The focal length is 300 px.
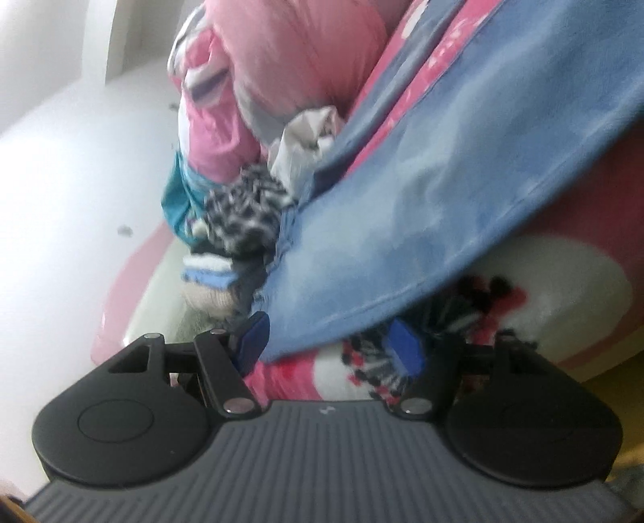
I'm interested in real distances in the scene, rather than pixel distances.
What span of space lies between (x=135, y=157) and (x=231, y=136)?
1284 millimetres

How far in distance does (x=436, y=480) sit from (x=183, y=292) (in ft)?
2.838

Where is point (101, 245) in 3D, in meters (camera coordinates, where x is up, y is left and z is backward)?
(0.021, 1.111, -1.170)

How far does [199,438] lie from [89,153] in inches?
83.07

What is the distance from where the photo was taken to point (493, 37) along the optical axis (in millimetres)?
129

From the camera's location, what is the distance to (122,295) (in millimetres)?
1069

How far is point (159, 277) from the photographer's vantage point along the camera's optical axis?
1172 millimetres

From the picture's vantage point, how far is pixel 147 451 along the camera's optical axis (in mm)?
37

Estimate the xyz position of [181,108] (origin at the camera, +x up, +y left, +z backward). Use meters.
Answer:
(0.428, 0.444, -0.764)

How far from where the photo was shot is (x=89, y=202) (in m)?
1.248

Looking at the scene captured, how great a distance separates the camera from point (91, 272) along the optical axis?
1076 millimetres

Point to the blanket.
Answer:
(563, 274)

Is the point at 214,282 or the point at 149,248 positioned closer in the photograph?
the point at 214,282

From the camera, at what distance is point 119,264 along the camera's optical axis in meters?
1.172

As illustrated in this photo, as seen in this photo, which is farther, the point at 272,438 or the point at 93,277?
the point at 93,277

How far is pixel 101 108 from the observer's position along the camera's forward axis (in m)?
1.623

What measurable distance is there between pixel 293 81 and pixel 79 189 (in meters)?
1.489

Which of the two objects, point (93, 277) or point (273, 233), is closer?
point (273, 233)

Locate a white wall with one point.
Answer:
(60,181)
